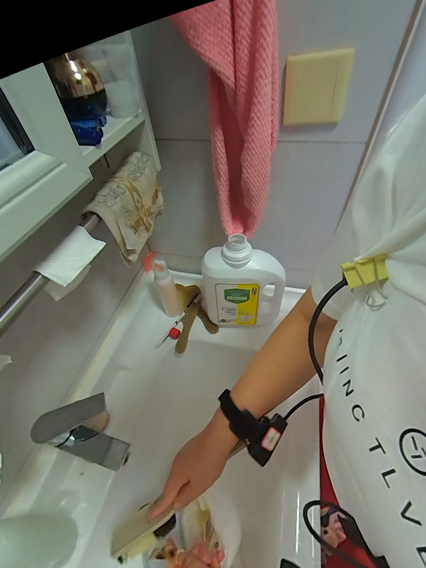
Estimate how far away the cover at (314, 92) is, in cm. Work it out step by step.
Opposite edges: (319, 51), (319, 125)
Physical size ≈ 10.7 cm
Size in pixels = 125 - 51 = 74 px
Focal length ≈ 260 px
Depth = focal length * physical size / size in pixels = 260 * 10.7 / 74 = 37.6 cm
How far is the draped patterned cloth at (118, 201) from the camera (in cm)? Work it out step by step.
Opposite edges: (139, 151), (128, 264)
Physical size ≈ 19.2 cm
Size in pixels = sqrt((139 - 128)^2 + (264 - 151)^2) = 114 px
Depth = focal length * physical size / size in pixels = 260 * 19.2 / 114 = 43.8 cm
